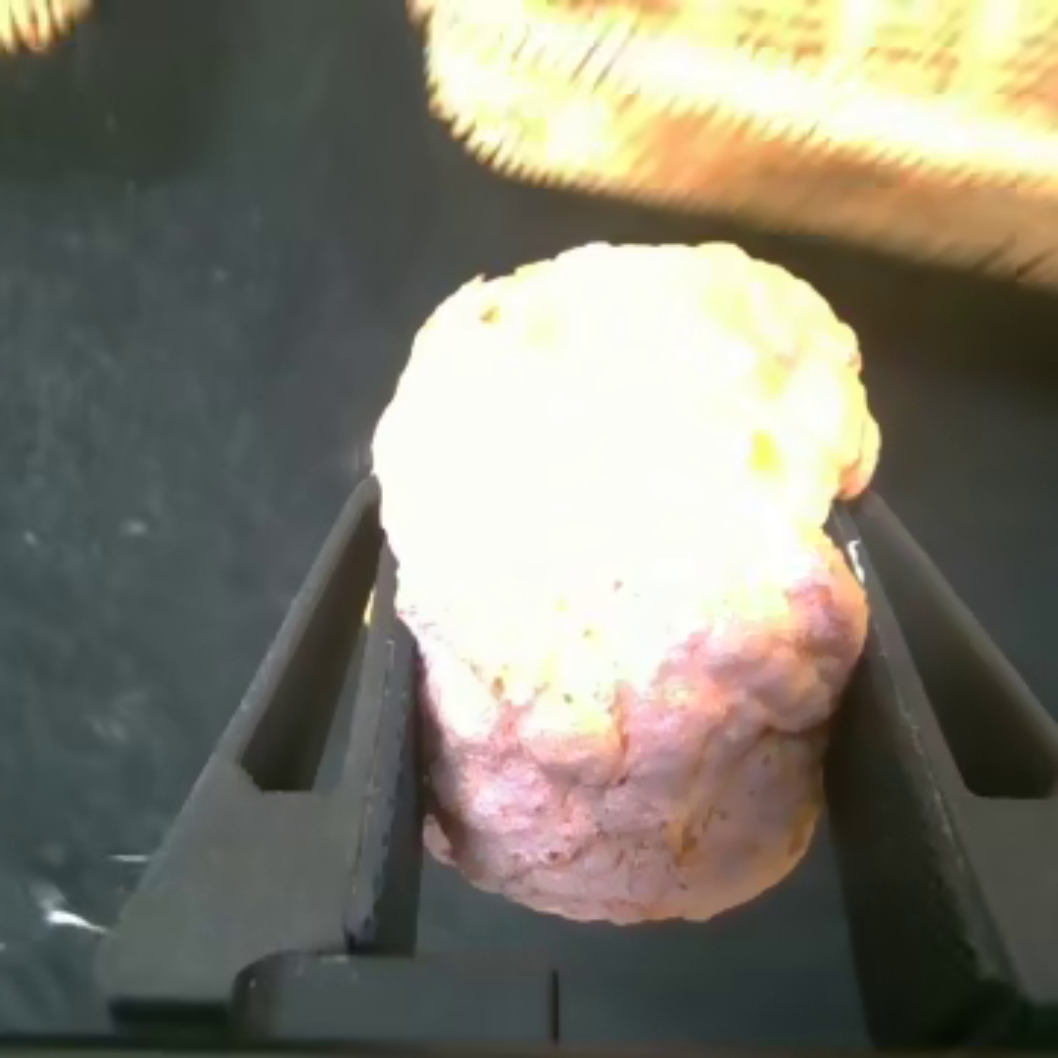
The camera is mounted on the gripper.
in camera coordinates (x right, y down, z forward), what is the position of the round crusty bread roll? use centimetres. [0.8, -1.0, 8.8]
